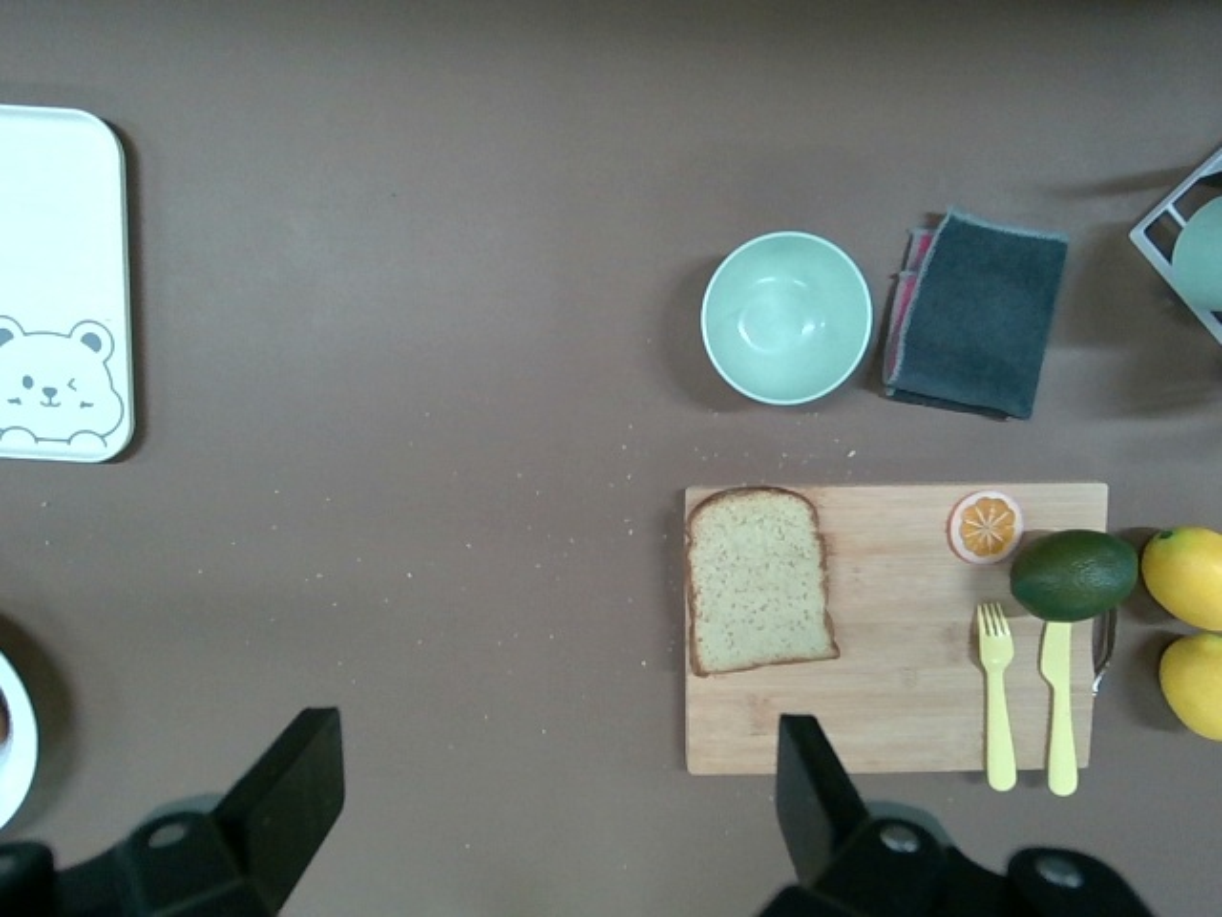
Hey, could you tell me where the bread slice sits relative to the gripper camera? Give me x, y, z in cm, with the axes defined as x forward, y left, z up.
(56.3, -10.7, -8.6)
